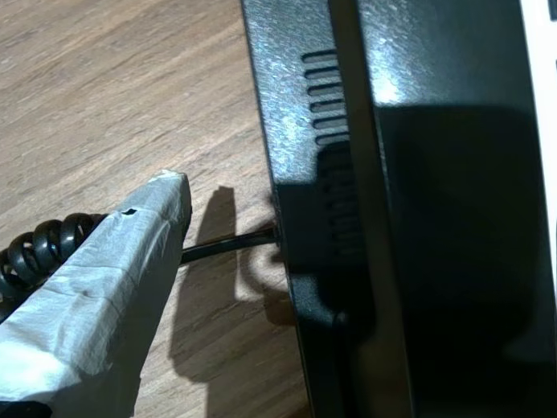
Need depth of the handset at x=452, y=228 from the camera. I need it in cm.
From the lens, the handset at x=452, y=228 is about 11.4 cm away.
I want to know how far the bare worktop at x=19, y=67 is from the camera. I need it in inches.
The bare worktop at x=19, y=67 lies at roughly 6.6 in from the camera.
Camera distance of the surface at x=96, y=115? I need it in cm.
In camera coordinates, the surface at x=96, y=115 has a depth of 16.8 cm.
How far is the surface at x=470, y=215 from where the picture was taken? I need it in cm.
The distance from the camera to the surface at x=470, y=215 is 11.5 cm.
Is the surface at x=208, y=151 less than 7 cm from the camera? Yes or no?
No.
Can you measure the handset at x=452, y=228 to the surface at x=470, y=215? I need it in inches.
The straight-line distance between the handset at x=452, y=228 and the surface at x=470, y=215 is 0.2 in.
